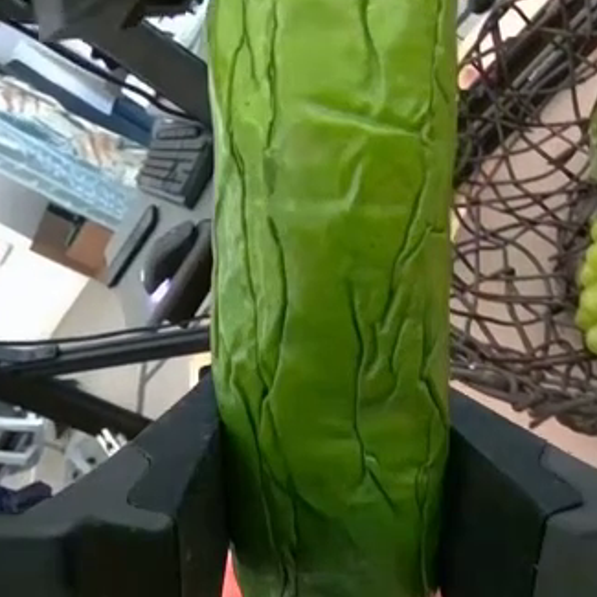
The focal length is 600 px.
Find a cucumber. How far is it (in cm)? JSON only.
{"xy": [333, 46], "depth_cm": 6.7}
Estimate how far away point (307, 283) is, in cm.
7.4
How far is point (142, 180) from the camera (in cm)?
124.1
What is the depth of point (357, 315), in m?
0.075
